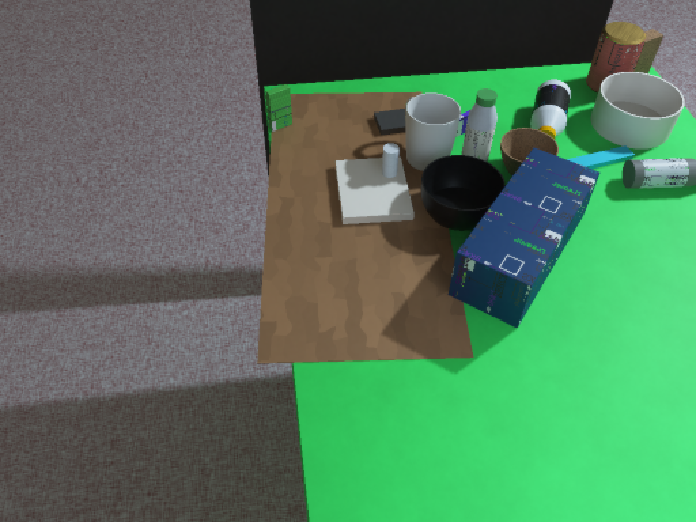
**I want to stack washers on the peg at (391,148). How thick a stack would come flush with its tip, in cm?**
Around 4.9 centimetres.

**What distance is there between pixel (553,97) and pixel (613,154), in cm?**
Around 13.7 centimetres.

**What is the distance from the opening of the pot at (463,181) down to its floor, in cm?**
Around 5.2 centimetres.

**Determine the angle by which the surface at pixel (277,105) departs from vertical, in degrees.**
Around 1 deg.

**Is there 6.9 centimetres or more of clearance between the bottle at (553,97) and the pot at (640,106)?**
No.

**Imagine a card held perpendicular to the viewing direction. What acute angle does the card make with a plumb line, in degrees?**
Around 48 deg.

